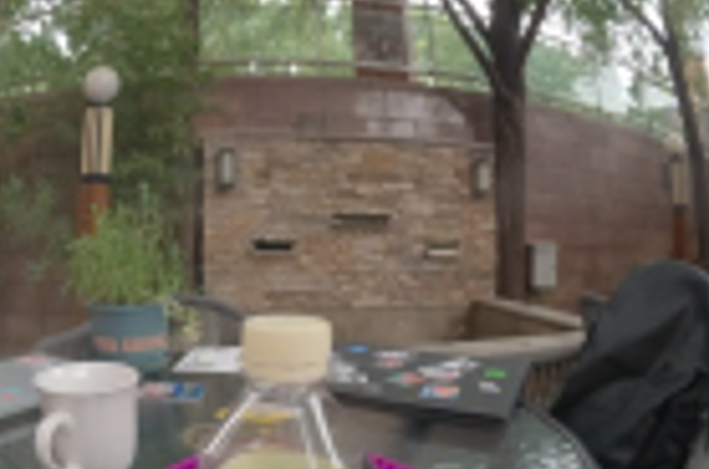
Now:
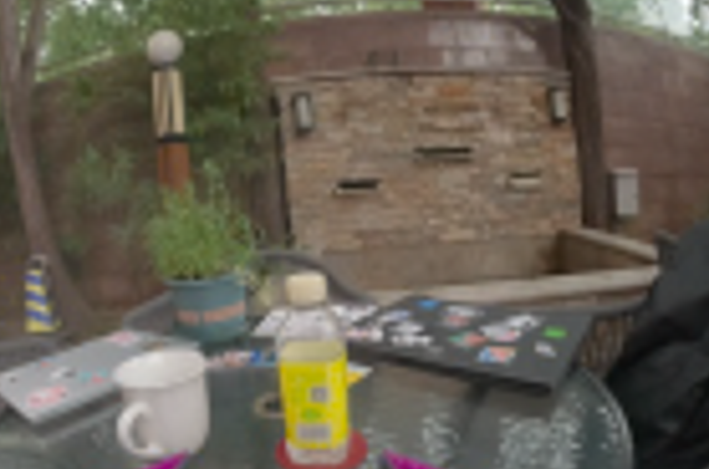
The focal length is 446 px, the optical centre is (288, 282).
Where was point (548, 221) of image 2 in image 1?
[461, 292]
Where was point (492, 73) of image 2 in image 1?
[418, 145]
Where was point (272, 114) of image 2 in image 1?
[196, 167]
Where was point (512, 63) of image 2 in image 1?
[439, 136]
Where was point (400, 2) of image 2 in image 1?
[334, 68]
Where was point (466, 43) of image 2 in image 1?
[395, 114]
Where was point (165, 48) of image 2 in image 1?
[103, 85]
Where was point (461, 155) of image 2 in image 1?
[379, 223]
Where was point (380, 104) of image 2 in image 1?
[303, 167]
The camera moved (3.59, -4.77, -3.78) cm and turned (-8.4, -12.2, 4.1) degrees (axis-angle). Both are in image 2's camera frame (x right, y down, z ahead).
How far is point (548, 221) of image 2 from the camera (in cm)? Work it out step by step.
Match in image 1: (461, 292)
Lens distortion: too large to triangulate
Depth by eye ≈ 323.6 cm
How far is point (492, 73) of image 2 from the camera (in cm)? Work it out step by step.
Match in image 1: (418, 145)
Lens distortion: too large to triangulate
Depth by eye ≈ 300.6 cm
